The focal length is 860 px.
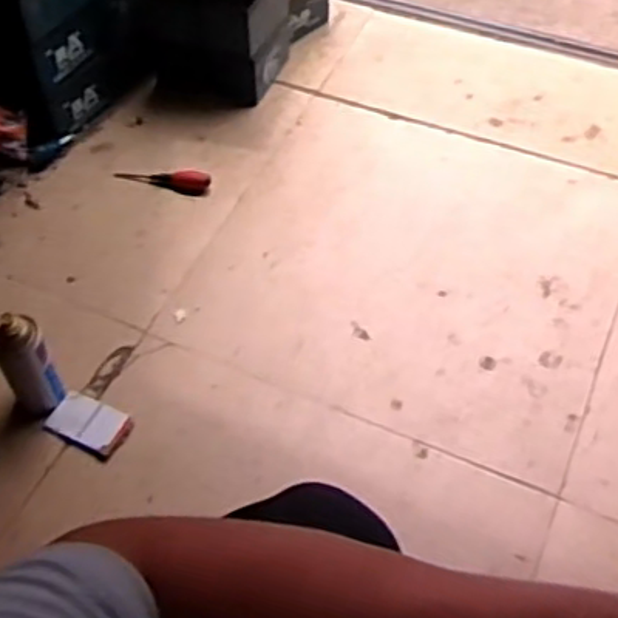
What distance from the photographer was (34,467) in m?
1.143

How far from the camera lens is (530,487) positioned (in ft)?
3.657

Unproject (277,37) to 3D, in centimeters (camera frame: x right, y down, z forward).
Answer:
(-5.8, -49.6, 157.2)

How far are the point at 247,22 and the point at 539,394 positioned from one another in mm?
789

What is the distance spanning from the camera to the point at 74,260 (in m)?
1.390

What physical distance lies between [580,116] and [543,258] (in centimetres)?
36.1

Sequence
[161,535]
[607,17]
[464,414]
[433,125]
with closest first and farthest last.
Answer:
1. [161,535]
2. [464,414]
3. [433,125]
4. [607,17]

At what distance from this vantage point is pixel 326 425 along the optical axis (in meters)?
1.174

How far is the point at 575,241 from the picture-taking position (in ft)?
4.524

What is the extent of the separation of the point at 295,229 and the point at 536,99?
0.541 metres

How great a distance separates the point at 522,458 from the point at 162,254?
0.636 metres

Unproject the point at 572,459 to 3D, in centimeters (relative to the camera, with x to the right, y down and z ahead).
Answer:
(34.1, 19.5, 113.5)

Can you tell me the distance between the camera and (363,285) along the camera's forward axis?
132.5cm

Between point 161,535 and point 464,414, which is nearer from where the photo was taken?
point 161,535

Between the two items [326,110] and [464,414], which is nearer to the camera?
[464,414]

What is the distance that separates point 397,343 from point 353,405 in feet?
0.404

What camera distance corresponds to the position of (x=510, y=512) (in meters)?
1.095

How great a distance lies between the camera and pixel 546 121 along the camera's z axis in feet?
5.116

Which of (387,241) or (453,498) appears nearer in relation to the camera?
(453,498)

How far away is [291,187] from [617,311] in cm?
55.6

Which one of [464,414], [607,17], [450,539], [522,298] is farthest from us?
[607,17]

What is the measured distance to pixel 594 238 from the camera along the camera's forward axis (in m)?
1.382

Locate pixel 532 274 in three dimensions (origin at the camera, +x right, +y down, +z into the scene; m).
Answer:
(0.341, -0.053, 1.335)
